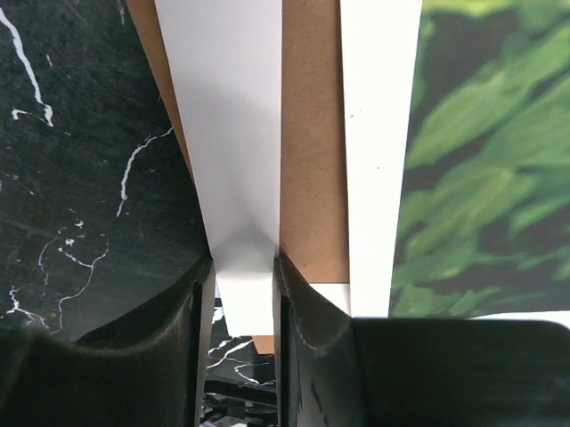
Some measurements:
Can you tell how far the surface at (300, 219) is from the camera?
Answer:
Around 129 millimetres
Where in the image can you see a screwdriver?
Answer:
Not in frame
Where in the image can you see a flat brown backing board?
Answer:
(313, 133)
